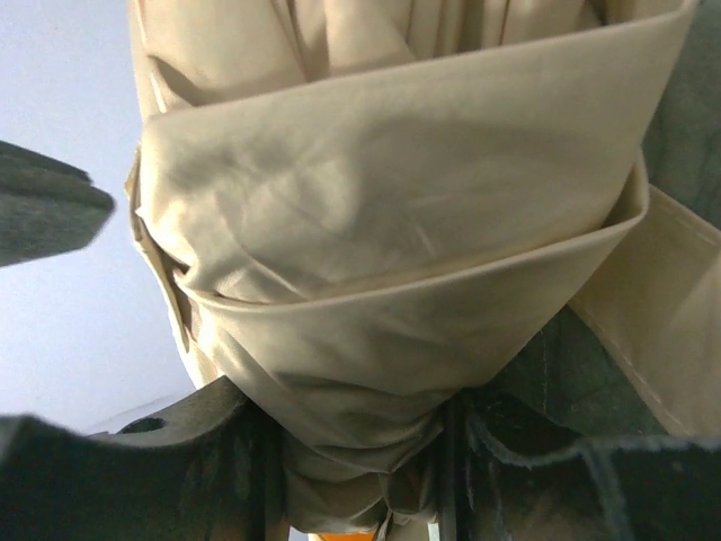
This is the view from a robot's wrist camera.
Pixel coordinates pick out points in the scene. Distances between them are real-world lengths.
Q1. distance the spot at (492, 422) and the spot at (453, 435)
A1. About 0.7 centimetres.

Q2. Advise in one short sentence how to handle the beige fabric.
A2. Hold it gently and move it slowly so the folds don't snag or tear.

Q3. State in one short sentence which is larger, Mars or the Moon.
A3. Mars is larger than the Moon.

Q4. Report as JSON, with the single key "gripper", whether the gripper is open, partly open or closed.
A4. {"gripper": "partly open"}

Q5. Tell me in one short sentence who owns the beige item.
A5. I can't tell who owns it from the photo.

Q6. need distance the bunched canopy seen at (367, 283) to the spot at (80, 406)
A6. About 80.8 centimetres.

